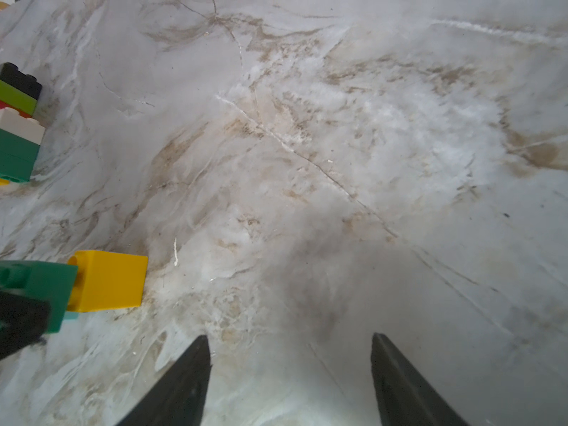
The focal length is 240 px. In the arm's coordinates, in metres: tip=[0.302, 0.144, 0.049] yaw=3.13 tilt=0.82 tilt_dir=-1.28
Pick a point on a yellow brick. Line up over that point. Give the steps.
Yellow brick: pixel (110, 274)
Spot straight below the gripper: (313, 334)
Offset right in the image ≈ -0.117 m
Offset up in the image ≈ 0.029 m
Image right, in the arm's axes = (cos(yaw), sin(yaw)) = (cos(3.13), sin(3.13)) = (-1.000, 0.012)
Image up, in the arm's axes = (-sin(yaw), cos(yaw)) = (-0.012, -1.000)
Move = offset right × image right + offset up × image up = -0.117 × (-1.000, 0.012) + 0.029 × (-0.012, -1.000) = (0.117, -0.030) m
Goal = tip + move = (0.302, 0.144) + (0.117, -0.030) = (0.419, 0.114) m
Distance to move = √(0.117² + (-0.030)²) = 0.121 m
Lined up before the move (within 0.02 m)? 0.121 ≥ 0.02, so no
